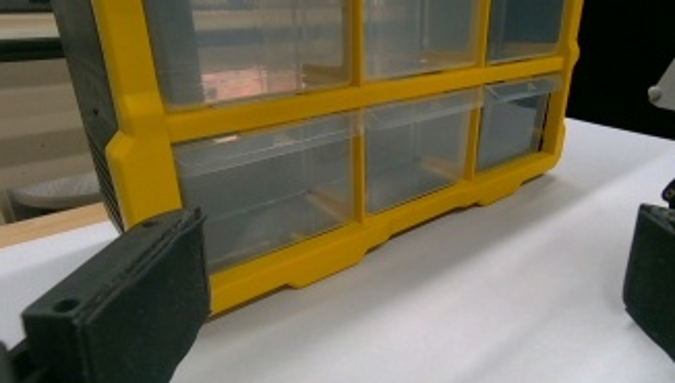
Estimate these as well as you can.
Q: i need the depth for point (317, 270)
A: About 0.291 m
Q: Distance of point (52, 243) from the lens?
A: About 0.356 m
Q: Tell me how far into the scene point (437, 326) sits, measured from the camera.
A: About 0.250 m
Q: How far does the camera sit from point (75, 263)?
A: About 0.323 m
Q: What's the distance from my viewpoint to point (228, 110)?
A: About 0.229 m
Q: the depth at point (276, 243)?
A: About 0.286 m
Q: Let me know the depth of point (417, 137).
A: About 0.334 m
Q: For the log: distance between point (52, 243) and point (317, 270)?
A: About 0.215 m
